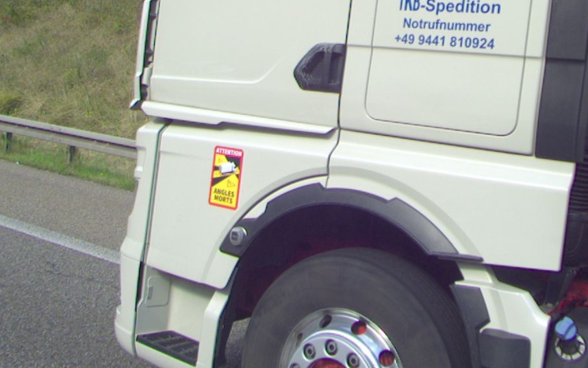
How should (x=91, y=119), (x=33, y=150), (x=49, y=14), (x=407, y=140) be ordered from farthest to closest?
1. (x=49, y=14)
2. (x=91, y=119)
3. (x=33, y=150)
4. (x=407, y=140)

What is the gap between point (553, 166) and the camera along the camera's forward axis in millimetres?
2196

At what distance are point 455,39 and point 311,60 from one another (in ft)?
2.01

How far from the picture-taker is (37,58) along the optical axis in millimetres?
22724

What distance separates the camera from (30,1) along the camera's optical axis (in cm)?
2751

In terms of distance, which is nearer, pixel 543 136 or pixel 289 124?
pixel 543 136

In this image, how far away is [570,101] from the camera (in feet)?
7.00

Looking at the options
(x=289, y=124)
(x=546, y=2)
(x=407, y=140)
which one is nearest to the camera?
(x=546, y=2)

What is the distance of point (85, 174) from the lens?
41.4 feet

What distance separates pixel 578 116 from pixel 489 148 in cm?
32

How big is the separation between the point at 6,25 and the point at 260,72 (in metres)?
26.2

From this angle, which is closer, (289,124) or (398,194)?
(398,194)

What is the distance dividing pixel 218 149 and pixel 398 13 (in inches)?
39.4

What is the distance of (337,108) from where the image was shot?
2639mm

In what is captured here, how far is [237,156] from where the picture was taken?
290 cm

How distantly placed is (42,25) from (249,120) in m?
25.4

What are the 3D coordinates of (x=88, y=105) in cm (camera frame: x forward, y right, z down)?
(1812, -533, -201)

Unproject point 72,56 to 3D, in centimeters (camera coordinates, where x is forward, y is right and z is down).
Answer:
(2285, -727, -409)

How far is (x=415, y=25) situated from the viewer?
2.43 metres

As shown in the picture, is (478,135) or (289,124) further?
(289,124)

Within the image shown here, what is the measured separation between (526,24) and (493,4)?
14cm

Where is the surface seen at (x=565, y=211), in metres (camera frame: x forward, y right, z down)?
(2.13, 0.88, 0.09)

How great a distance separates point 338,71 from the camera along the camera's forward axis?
8.65ft
